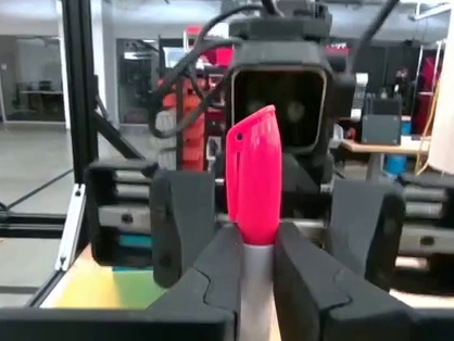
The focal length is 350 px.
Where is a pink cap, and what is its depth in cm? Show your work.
Position in the image: (252, 142)
Endpoints: (253, 113), (253, 244)
Apparent span = 244 - 113 = 131 px
Physical span ≈ 3.7 cm
Distance = focal length × physical span / apparent span = 350 × 3.7 / 131 = 9.9 cm
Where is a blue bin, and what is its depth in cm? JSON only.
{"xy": [394, 164], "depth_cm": 366.2}
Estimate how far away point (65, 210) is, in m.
2.795
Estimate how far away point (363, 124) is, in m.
2.182
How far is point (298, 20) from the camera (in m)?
0.215
